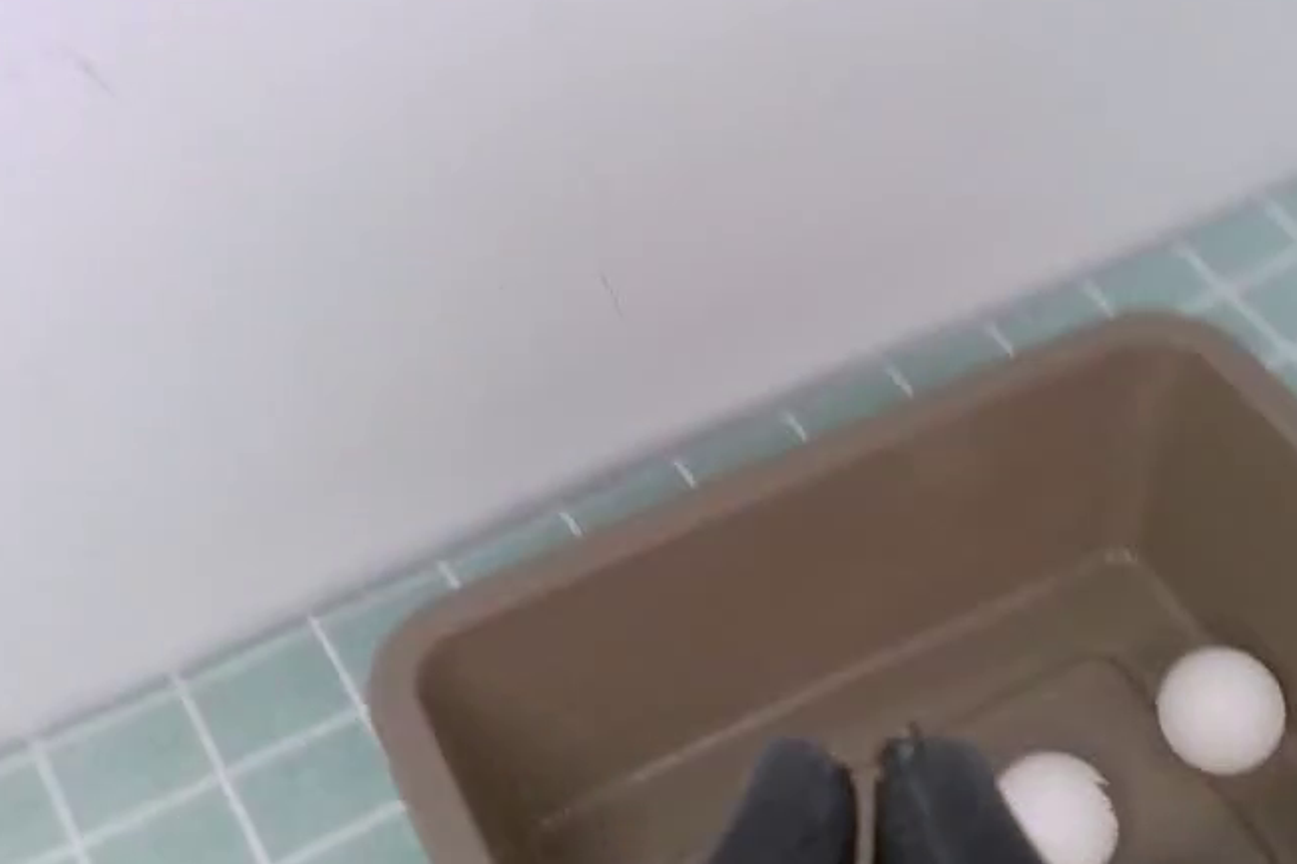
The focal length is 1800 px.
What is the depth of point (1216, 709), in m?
0.590
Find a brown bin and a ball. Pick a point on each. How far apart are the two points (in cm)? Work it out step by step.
Brown bin: at (954, 577), depth: about 62.4 cm
Ball: at (1222, 707), depth: about 59.0 cm
Offset in the image plane: about 9.4 cm
Depth offset = 62.4 - 59.0 = 3.4 cm
Total distance = sqrt(offset in the image plane^2 + depth offset^2) = sqrt(9.4^2 + 3.4^2) = 10.0 cm
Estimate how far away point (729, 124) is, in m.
0.589
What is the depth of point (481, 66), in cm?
51.6
